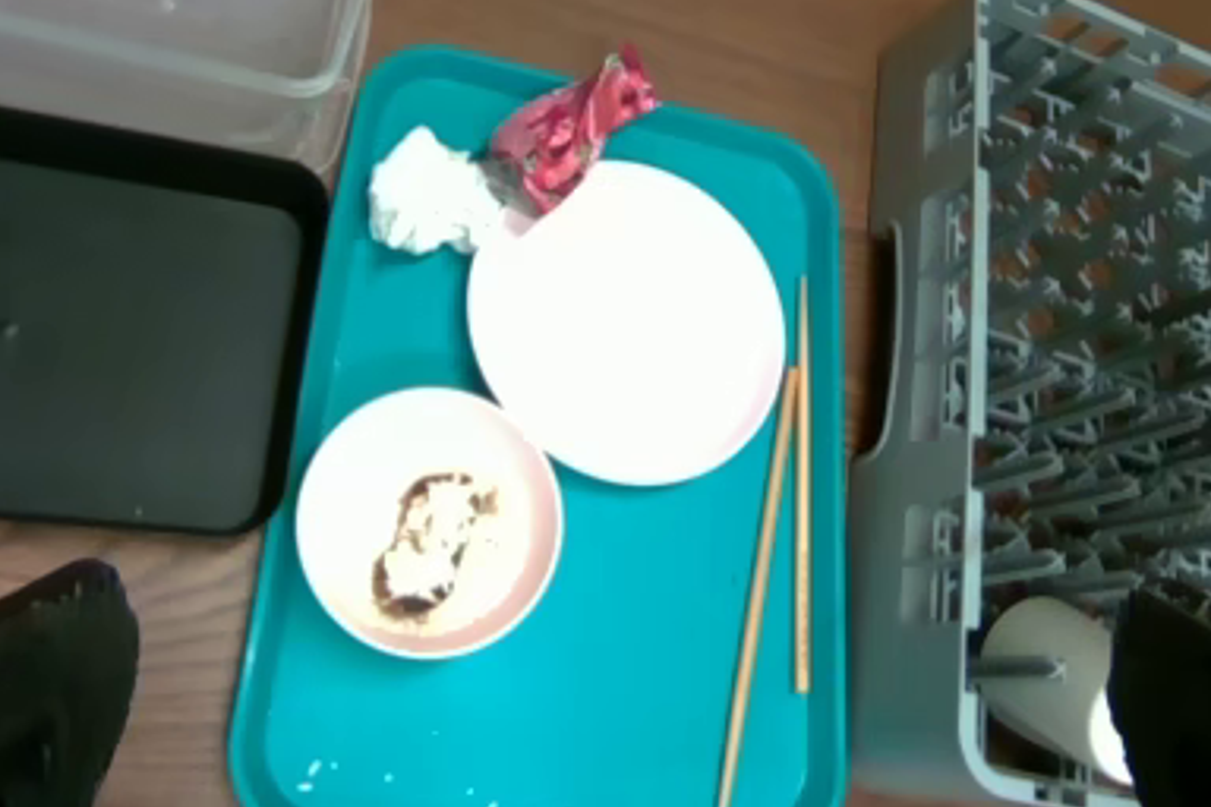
Operator: Which half of a non-mirrored copy of this photo contains the part of the grey dish rack @ (1083, 140), left or right?
(A) left (B) right
Robot: B
Operator: Would a gripper starting at the right edge of the image have less or more risk of hitting the grey dish rack @ (1083, 140) than one at the left edge?
(A) less (B) more
Robot: B
